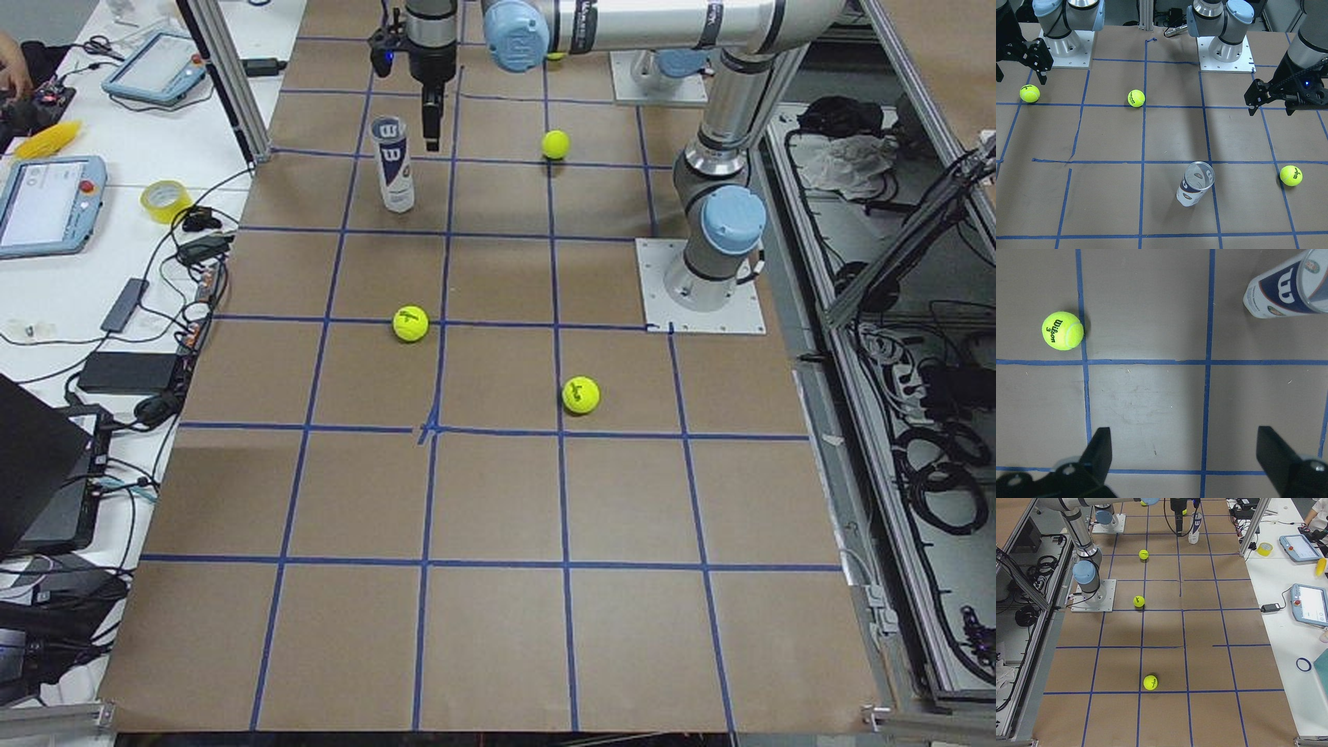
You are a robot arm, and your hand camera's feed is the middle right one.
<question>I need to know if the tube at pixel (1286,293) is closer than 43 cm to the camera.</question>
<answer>yes</answer>
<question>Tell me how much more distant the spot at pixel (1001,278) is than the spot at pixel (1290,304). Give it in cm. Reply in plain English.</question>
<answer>The spot at pixel (1001,278) is farther by 15.0 cm.</answer>
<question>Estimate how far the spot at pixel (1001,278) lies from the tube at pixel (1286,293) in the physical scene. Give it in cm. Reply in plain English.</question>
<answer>The distance is about 47.9 cm.</answer>
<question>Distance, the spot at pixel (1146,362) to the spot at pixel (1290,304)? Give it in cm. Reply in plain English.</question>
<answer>Just about 26.5 cm.</answer>
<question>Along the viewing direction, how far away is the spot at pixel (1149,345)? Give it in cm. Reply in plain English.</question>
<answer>About 46.2 cm from the camera.</answer>
